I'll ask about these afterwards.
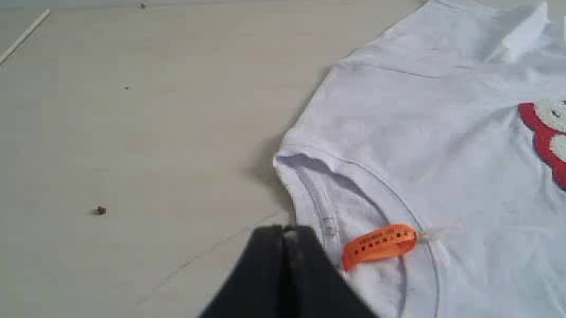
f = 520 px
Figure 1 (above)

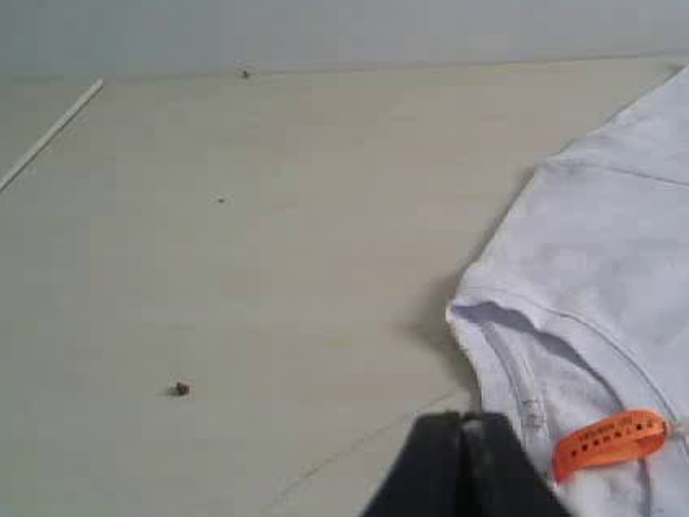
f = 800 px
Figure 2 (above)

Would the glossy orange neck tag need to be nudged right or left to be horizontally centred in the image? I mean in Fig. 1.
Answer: Left
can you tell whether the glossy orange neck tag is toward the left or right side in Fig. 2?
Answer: Right
